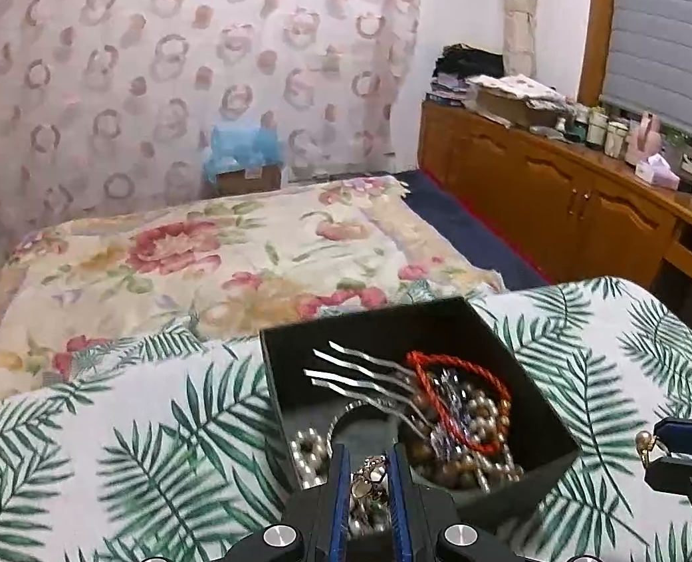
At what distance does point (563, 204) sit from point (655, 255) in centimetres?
43.0

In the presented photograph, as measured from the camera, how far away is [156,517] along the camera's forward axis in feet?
0.572

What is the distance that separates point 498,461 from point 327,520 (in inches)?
5.67

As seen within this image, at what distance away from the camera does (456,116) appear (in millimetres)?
1899

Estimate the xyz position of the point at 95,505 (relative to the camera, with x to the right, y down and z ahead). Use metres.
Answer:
(-0.146, 0.118, 0.174)

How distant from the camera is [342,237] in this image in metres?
1.083

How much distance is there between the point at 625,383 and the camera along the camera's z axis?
262mm

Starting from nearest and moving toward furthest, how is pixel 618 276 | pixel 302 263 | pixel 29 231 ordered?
pixel 302 263, pixel 618 276, pixel 29 231

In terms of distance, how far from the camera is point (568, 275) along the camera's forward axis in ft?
4.649

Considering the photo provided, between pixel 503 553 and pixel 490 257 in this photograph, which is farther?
pixel 490 257

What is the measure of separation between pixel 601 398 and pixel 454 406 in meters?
0.136

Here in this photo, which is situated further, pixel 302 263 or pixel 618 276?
pixel 618 276

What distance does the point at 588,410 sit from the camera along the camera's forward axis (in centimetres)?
24.2

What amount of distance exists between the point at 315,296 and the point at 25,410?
628 millimetres

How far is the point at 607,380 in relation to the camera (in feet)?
0.872

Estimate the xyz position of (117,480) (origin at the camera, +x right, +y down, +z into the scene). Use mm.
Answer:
(-135, 108, 189)

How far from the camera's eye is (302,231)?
1.112m

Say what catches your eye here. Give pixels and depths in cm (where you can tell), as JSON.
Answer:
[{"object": "floral blanket", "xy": [238, 255], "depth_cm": 99.4}, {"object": "small silvery ornament", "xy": [371, 477]}, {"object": "black open box", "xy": [530, 480], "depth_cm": 14.6}, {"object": "wooden cabinet", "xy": [570, 195], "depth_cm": 135.8}, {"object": "red cord bracelet", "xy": [464, 394]}, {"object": "silver wavy hair comb", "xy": [356, 368], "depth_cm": 21.7}]
